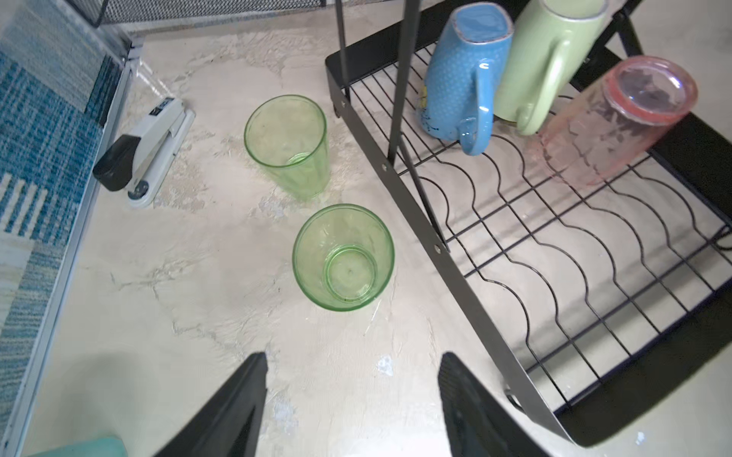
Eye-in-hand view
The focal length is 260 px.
Question: A horizontal scan of the image sees the stapler before the green mug seen at (x=557, y=26). At which edge, right or left, does the scan finish?
Answer: right

Question: Suppose the stapler was accidentally set down in the green mug seen at (x=557, y=26)'s spot. To return it, should it go right or left in this view?
Answer: left

Question: Should the camera swing right or left to carry the dish rack seen at (x=588, y=281) away from the centre of the view?
Answer: left

Question: Is it false that the dish rack seen at (x=588, y=281) sits left of the photo's centre?
Answer: yes

Question: If the arm drove the camera straight at either of the stapler or the blue mug seen at (x=474, y=45) at the same speed, which would leave more time to stop before impact?
Answer: the stapler

